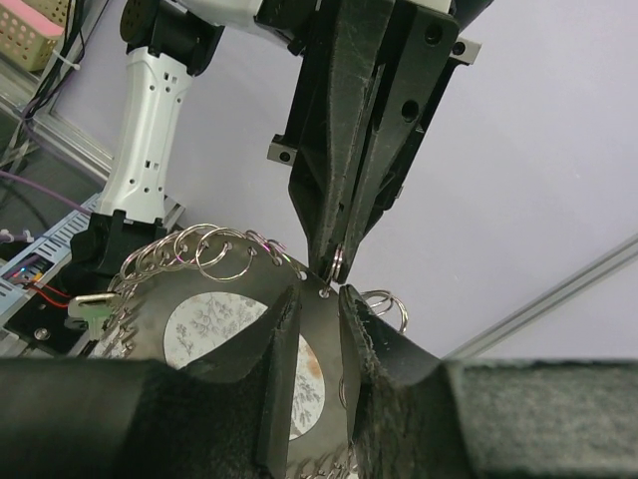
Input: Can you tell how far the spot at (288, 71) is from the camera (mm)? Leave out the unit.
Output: 651
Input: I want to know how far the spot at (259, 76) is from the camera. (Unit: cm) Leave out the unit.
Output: 66
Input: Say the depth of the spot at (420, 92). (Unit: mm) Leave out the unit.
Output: 168
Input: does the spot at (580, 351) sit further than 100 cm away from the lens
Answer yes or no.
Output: no
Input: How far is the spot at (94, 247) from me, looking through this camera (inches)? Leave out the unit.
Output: 17
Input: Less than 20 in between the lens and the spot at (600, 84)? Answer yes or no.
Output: no
